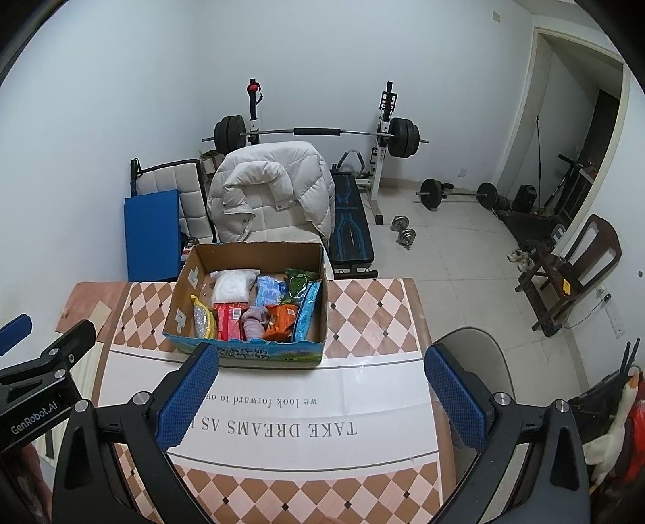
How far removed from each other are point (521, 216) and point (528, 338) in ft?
5.385

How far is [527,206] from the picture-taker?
2.124 metres

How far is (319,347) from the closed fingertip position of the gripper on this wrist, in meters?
0.330

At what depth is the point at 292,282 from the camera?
0.578m

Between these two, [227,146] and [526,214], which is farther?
[526,214]

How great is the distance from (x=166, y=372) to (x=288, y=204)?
0.904 metres

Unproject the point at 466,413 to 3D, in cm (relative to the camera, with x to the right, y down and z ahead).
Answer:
(5.3, 5.1, 6.9)

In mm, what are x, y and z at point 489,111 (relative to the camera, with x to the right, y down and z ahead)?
(1605, -1531, 1555)

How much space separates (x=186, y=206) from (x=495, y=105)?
2.670m

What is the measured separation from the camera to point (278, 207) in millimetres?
1159

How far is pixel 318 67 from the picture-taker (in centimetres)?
141.7

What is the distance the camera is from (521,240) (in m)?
1.834

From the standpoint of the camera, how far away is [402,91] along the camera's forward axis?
155.1cm

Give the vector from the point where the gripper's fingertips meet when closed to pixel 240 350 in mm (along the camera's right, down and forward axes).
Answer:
(-157, 113, 324)

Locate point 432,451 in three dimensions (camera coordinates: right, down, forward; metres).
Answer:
(0.233, 0.368, 0.377)

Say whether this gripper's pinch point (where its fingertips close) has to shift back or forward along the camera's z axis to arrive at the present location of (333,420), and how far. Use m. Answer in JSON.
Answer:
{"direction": "forward", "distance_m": 0.304}

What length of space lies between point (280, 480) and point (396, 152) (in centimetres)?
194.2

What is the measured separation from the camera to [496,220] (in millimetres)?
2119

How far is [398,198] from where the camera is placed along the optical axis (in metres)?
2.187

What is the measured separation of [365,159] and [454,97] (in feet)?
3.459

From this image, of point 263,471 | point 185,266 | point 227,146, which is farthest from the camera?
point 227,146

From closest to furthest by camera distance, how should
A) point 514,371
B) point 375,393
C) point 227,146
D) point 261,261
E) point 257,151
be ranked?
point 375,393 < point 261,261 < point 257,151 < point 514,371 < point 227,146

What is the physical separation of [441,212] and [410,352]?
1984 mm

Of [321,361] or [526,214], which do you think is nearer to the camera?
[321,361]

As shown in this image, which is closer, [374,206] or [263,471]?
[263,471]

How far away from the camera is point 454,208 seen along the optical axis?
216.5 centimetres

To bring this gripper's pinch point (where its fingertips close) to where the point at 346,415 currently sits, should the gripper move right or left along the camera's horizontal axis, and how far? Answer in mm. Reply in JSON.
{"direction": "right", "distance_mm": 52}
